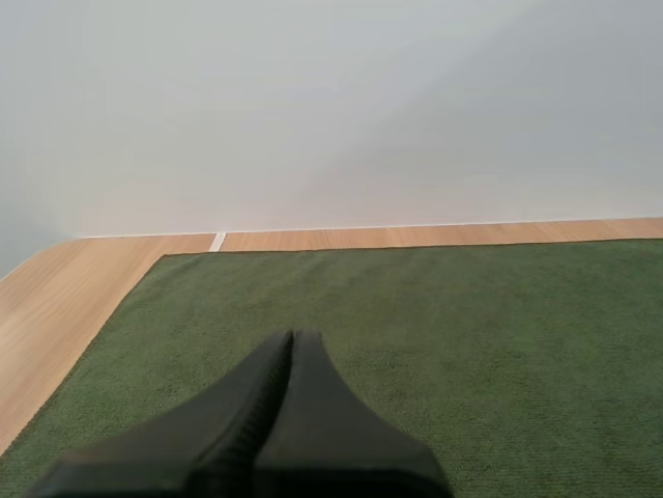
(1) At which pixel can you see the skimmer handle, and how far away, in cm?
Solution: I don't see the skimmer handle anywhere in the frame.
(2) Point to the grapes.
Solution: I can't see the grapes here.
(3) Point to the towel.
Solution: (435, 332)
